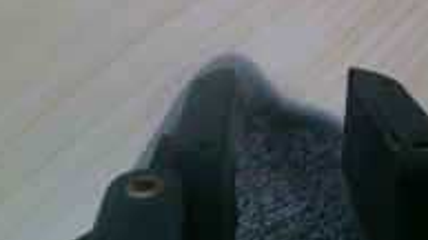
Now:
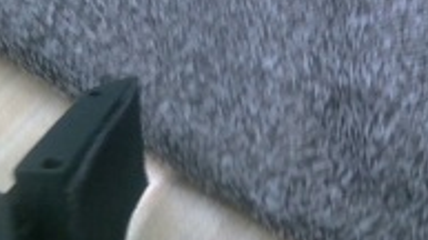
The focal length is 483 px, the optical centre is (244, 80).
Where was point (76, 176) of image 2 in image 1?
on the gripper
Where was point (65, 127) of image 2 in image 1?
on the gripper
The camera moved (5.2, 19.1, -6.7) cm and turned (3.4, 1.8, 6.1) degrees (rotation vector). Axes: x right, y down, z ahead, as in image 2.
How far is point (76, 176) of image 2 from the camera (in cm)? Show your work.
Same point in image 1: it moves with the camera, so can't triangulate
Estimated depth ≈ 6.7 cm
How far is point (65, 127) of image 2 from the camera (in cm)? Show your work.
Same point in image 1: it moves with the camera, so can't triangulate
Estimated depth ≈ 7.7 cm
